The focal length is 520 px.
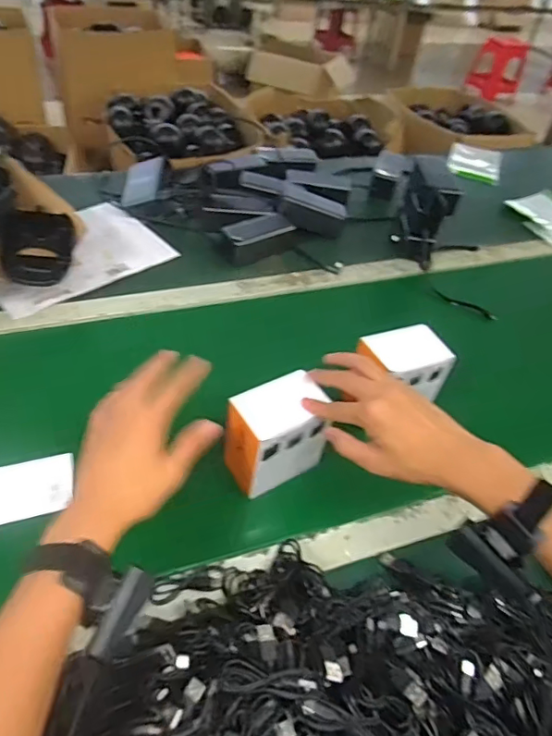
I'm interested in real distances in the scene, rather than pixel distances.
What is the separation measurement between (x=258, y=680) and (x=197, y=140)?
165.9 cm

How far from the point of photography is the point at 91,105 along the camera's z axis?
2.169 metres

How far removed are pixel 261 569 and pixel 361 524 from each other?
12.7 centimetres

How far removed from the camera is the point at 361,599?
1.611 feet

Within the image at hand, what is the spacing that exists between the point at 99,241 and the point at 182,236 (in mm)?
141

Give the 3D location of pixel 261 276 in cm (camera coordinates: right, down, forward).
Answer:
(-2.6, -15.6, 87.3)

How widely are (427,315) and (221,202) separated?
435mm

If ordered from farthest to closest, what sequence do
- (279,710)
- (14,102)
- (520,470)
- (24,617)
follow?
(14,102) > (520,470) > (279,710) > (24,617)

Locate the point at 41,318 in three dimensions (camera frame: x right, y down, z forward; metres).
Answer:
(-0.341, -0.073, 0.731)

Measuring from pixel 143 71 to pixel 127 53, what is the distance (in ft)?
0.316

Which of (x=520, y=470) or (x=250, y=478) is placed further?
(x=250, y=478)

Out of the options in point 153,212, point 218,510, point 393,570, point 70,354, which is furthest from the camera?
point 153,212

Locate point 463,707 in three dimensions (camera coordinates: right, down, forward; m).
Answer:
(0.140, 0.255, 0.418)

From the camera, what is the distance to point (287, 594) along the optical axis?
1.598ft

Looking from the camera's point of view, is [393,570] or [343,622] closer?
[343,622]

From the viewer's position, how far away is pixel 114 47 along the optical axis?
2108mm

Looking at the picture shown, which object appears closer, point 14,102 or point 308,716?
point 308,716

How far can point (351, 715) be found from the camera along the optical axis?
1.303ft

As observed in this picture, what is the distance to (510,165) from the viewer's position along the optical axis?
2.087 m

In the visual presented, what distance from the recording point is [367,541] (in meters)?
0.573

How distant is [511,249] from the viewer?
1.133 metres

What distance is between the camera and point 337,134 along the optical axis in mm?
2030

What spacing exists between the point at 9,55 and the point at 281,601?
8.012 feet
